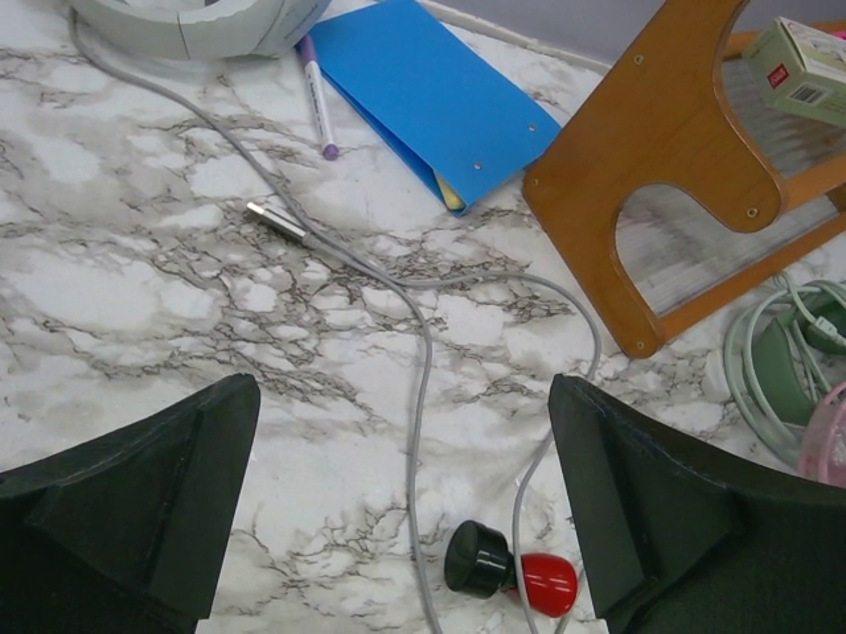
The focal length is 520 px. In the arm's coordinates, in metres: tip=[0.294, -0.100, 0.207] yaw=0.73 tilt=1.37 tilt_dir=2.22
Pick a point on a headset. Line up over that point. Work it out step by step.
Headset: pixel (230, 27)
Going straight down, the gripper lands at: (300, 493)
Gap right in the image ≈ -0.093 m
Gap up in the image ≈ 0.305 m
Image right, in the arm's axes = (cos(yaw), sin(yaw)) = (cos(0.73), sin(0.73)) = (0.745, 0.667)
Image up, in the arm's axes = (-sin(yaw), cos(yaw)) = (-0.667, 0.745)
Move = gap right × image right + gap up × image up = -0.093 × (0.745, 0.667) + 0.305 × (-0.667, 0.745) = (-0.273, 0.165) m
Target = tip + move = (0.294, -0.100) + (-0.273, 0.165) = (0.021, 0.065) m
Distance to move = √((-0.273)² + 0.165²) = 0.319 m
Lined up already (within 0.02 m)? 0.319 ≥ 0.02, so no
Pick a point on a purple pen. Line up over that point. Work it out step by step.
Purple pen: pixel (307, 45)
Going straight down, the gripper lands at: (300, 493)
Gap right in the image ≈ -0.039 m
Gap up in the image ≈ 0.365 m
Image right, in the arm's axes = (cos(yaw), sin(yaw)) = (cos(0.73), sin(0.73)) = (0.745, 0.667)
Image up, in the arm's axes = (-sin(yaw), cos(yaw)) = (-0.667, 0.745)
Move = gap right × image right + gap up × image up = -0.039 × (0.745, 0.667) + 0.365 × (-0.667, 0.745) = (-0.273, 0.246) m
Target = tip + move = (0.294, -0.100) + (-0.273, 0.246) = (0.021, 0.146) m
Distance to move = √((-0.273)² + 0.246²) = 0.367 m
Lined up already (within 0.02 m)? 0.367 ≥ 0.02, so no
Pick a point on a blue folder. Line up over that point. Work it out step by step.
Blue folder: pixel (459, 124)
Going straight down, the gripper lands at: (300, 493)
Gap right in the image ≈ 0.101 m
Gap up in the image ≈ 0.320 m
Image right, in the arm's axes = (cos(yaw), sin(yaw)) = (cos(0.73), sin(0.73)) = (0.745, 0.667)
Image up, in the arm's axes = (-sin(yaw), cos(yaw)) = (-0.667, 0.745)
Move = gap right × image right + gap up × image up = 0.101 × (0.745, 0.667) + 0.320 × (-0.667, 0.745) = (-0.138, 0.306) m
Target = tip + move = (0.294, -0.100) + (-0.138, 0.306) = (0.156, 0.206) m
Distance to move = √((-0.138)² + 0.306²) = 0.336 m
Lined up already (within 0.02 m)? 0.336 ≥ 0.02, so no
